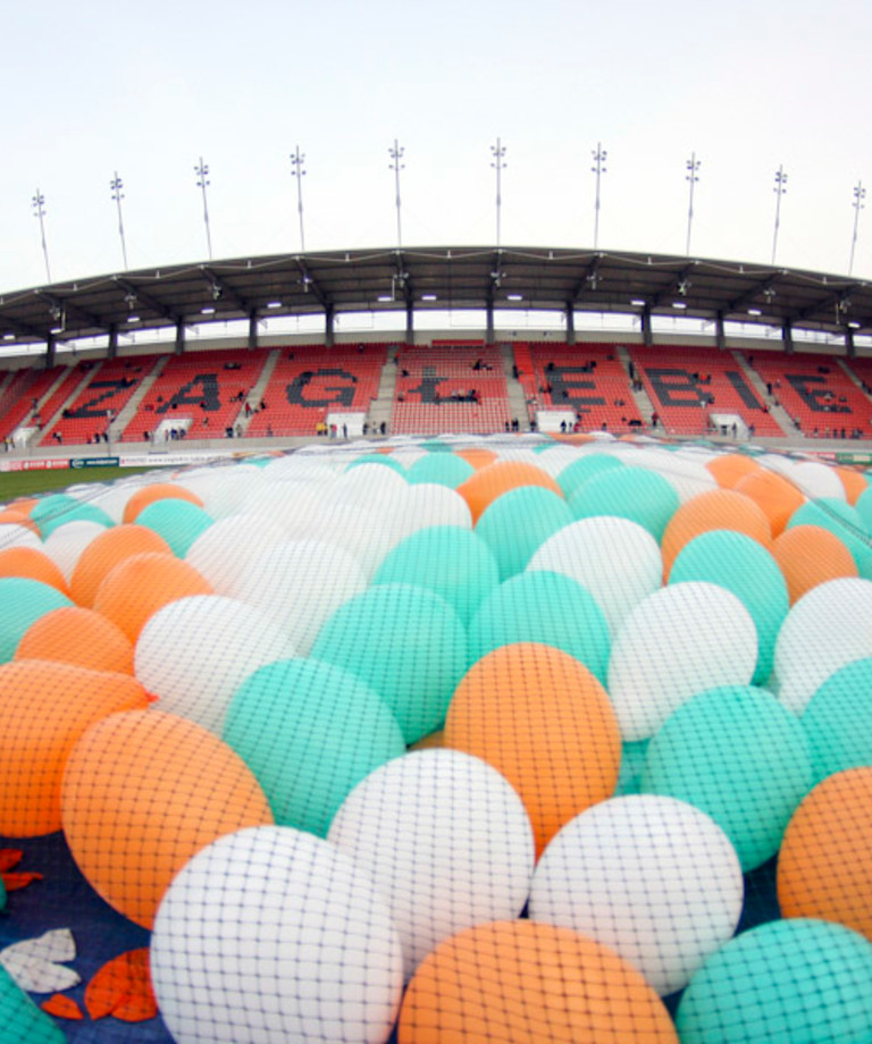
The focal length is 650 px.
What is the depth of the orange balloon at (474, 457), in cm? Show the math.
Edge pixels: (456, 454), (497, 454)
Physical size ≈ 28.0 cm
Size in the image = 497 - 456 = 41 px
Depth = focal length * physical size / size in the image = 650 * 28.0 / 41 = 443.9 cm
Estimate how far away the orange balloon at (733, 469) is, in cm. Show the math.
Edge pixels: (718, 485), (751, 458)
Physical size ≈ 26.6 cm
Size in the image = sqrt((751 - 718)^2 + (485 - 458)^2) = 43 px
Depth = focal length * physical size / size in the image = 650 * 26.6 / 43 = 402.1 cm
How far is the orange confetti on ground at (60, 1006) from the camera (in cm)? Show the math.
Edge pixels: (46, 999), (83, 1018)
Physical size ≈ 8.7 cm
Size in the image = sqrt((83 - 46)^2 + (1018 - 999)^2) = 42 px
Depth = focal length * physical size / size in the image = 650 * 8.7 / 42 = 134.6 cm
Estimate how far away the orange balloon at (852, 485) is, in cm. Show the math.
Edge pixels: (836, 466), (854, 505)
Physical size ≈ 27.1 cm
Size in the image = sqrt((854 - 836)^2 + (505 - 466)^2) = 43 px
Depth = focal length * physical size / size in the image = 650 * 27.1 / 43 = 409.7 cm
